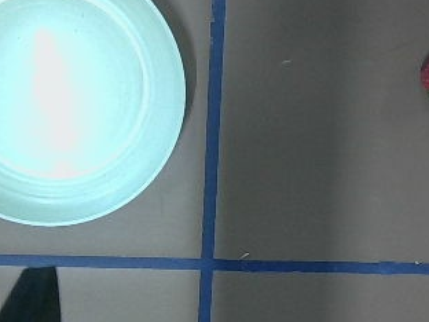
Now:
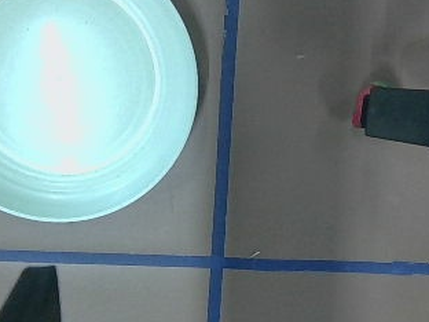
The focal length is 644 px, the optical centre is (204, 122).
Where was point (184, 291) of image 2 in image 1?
[175, 292]
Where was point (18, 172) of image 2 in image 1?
[10, 178]
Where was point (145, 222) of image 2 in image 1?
[135, 225]
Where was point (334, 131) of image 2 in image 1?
[320, 134]
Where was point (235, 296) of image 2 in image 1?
[225, 297]
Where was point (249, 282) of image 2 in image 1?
[239, 284]
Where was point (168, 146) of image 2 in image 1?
[157, 151]
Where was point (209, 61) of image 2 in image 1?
[197, 67]
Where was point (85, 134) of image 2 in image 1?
[76, 139]
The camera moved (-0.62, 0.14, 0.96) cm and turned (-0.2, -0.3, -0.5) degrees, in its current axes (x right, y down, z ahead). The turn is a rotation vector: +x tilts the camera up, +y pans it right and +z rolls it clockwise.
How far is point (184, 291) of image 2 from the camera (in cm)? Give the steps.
In image 1: (175, 292)
Lens distortion: small
Without the rotation = (175, 292) rotated by (0.2, 0.3, 0.5) degrees = (177, 289)
Parallax in x = 177 − 184 = -7 px, too small to triangulate
Depth ≈ 50.4 cm
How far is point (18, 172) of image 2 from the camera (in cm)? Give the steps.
In image 1: (10, 178)
Lens distortion: small
Without the rotation = (10, 178) rotated by (0.2, 0.3, 0.5) degrees = (13, 174)
Parallax in x = 13 − 18 = -5 px, too small to triangulate
Depth ≈ 46.3 cm
